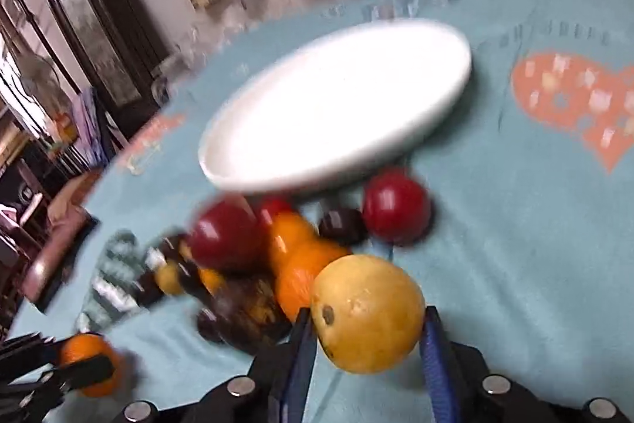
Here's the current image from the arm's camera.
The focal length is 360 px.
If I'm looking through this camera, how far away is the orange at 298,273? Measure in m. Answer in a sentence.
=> Looking through the camera, the orange at 298,273 is about 0.164 m away.
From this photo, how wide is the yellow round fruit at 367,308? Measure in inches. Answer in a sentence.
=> A grasp on the yellow round fruit at 367,308 requires a jaw opening of about 1.4 in.
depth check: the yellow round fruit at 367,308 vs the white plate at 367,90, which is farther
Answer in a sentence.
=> Comparing the yellow round fruit at 367,308 with the white plate at 367,90, the object at greater depth is the white plate.
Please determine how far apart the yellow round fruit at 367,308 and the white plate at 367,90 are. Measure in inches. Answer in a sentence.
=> The Euclidean distance from the yellow round fruit at 367,308 to the white plate at 367,90 measures 10.3 in.
